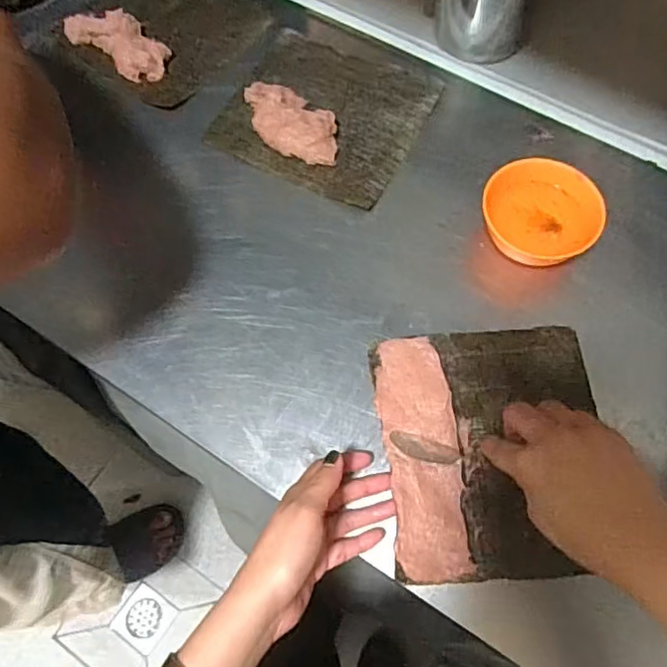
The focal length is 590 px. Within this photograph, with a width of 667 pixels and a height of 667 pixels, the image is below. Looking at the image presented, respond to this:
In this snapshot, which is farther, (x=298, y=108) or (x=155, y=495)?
(x=155, y=495)

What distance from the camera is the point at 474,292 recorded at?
54.4 cm

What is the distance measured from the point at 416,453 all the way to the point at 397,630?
843 mm

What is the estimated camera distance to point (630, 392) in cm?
50.9

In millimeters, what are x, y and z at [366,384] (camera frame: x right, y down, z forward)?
(29, 45, 510)

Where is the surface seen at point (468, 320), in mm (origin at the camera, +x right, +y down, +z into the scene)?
(123, -12, 534)

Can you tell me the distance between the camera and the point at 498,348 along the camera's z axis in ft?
1.709

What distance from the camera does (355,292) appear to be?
54.7 cm

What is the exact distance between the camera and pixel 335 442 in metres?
0.490

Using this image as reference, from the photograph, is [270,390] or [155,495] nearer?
[270,390]

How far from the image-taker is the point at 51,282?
564mm

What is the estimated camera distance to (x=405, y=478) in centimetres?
46.1

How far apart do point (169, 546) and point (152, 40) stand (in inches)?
38.64

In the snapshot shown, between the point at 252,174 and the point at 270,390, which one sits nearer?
the point at 270,390

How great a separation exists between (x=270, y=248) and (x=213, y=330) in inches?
3.87

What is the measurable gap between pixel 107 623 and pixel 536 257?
1.124m

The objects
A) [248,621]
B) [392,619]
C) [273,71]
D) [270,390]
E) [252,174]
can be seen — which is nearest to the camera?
[248,621]

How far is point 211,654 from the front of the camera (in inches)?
13.15

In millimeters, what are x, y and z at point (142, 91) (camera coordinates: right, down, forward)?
(-207, -263, 637)

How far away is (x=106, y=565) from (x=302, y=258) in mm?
580

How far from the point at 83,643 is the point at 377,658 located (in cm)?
59.3

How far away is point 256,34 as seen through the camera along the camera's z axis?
0.684 m

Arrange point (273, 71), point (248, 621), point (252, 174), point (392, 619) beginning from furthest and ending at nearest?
point (392, 619), point (273, 71), point (252, 174), point (248, 621)
